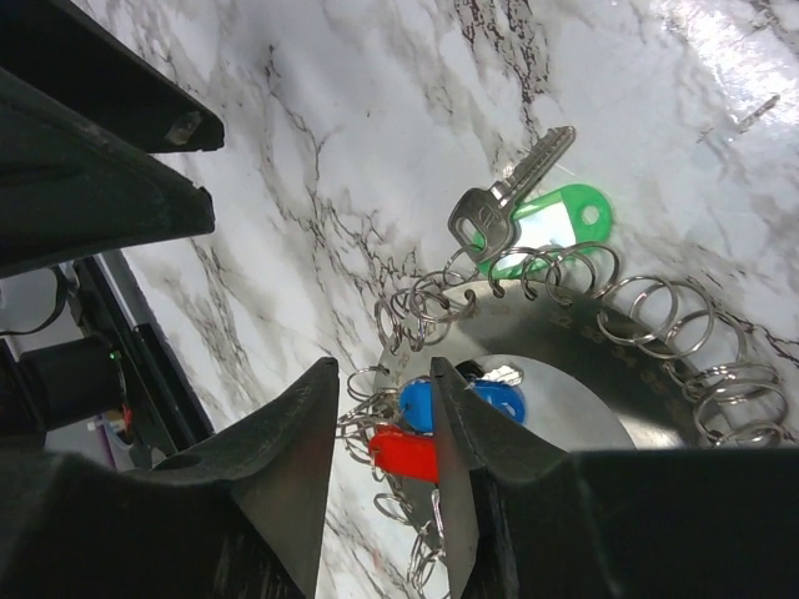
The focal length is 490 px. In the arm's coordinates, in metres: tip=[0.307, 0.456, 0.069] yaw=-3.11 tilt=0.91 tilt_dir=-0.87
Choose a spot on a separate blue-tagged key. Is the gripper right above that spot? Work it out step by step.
Separate blue-tagged key: at (506, 398)
Where the gripper would land: (466, 332)
Gap right in the image ≈ 0.018 m
Gap up in the image ≈ -0.022 m
Image right, in the arm's axes = (cos(yaw), sin(yaw)) = (cos(-3.11), sin(-3.11)) = (-1.000, -0.032)
Image up, in the arm's axes = (-sin(yaw), cos(yaw)) = (0.032, -1.000)
Move = gap right * image right + gap up * image up = 0.018 * (-1.000, -0.032) + (-0.022) * (0.032, -1.000) = (-0.019, 0.021) m
New position = tip + move = (0.307, 0.456) + (-0.019, 0.021) = (0.288, 0.477) m
Length of the move = sqrt((-0.019)^2 + 0.021^2) = 0.028 m
Lined up (within 0.02 m)? 0.028 >= 0.02, so no
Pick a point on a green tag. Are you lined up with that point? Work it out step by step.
Green tag: at (572, 215)
Where the gripper would land: (466, 332)
Gap right in the image ≈ 0.038 m
Gap up in the image ≈ 0.044 m
Image right, in the arm's axes = (cos(yaw), sin(yaw)) = (cos(-3.11), sin(-3.11)) = (-1.000, -0.032)
Image up, in the arm's axes = (-sin(yaw), cos(yaw)) = (0.032, -1.000)
Move = gap right * image right + gap up * image up = 0.038 * (-1.000, -0.032) + 0.044 * (0.032, -1.000) = (-0.037, -0.045) m
New position = tip + move = (0.307, 0.456) + (-0.037, -0.045) = (0.270, 0.411) m
Length of the move = sqrt((-0.037)^2 + (-0.045)^2) = 0.058 m
Lined up (within 0.02 m)? 0.058 >= 0.02, so no
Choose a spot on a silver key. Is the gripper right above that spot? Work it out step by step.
Silver key: at (487, 209)
Where the gripper would land: (466, 332)
Gap right in the image ≈ 0.008 m
Gap up in the image ≈ 0.046 m
Image right, in the arm's axes = (cos(yaw), sin(yaw)) = (cos(-3.11), sin(-3.11)) = (-1.000, -0.032)
Image up, in the arm's axes = (-sin(yaw), cos(yaw)) = (0.032, -1.000)
Move = gap right * image right + gap up * image up = 0.008 * (-1.000, -0.032) + 0.046 * (0.032, -1.000) = (-0.007, -0.046) m
New position = tip + move = (0.307, 0.456) + (-0.007, -0.046) = (0.300, 0.410) m
Length of the move = sqrt((-0.007)^2 + (-0.046)^2) = 0.047 m
Lined up (within 0.02 m)? 0.047 >= 0.02, so no
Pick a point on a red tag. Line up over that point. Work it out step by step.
Red tag: at (403, 454)
Where the gripper would land: (466, 332)
Gap right in the image ≈ -0.021 m
Gap up in the image ≈ -0.051 m
Image right, in the arm's axes = (cos(yaw), sin(yaw)) = (cos(-3.11), sin(-3.11)) = (-1.000, -0.032)
Image up, in the arm's axes = (-sin(yaw), cos(yaw)) = (0.032, -1.000)
Move = gap right * image right + gap up * image up = -0.021 * (-1.000, -0.032) + (-0.051) * (0.032, -1.000) = (0.019, 0.052) m
New position = tip + move = (0.307, 0.456) + (0.019, 0.052) = (0.326, 0.508) m
Length of the move = sqrt(0.019^2 + 0.052^2) = 0.055 m
Lined up to begin with (within 0.02 m)? 0.055 >= 0.02, so no
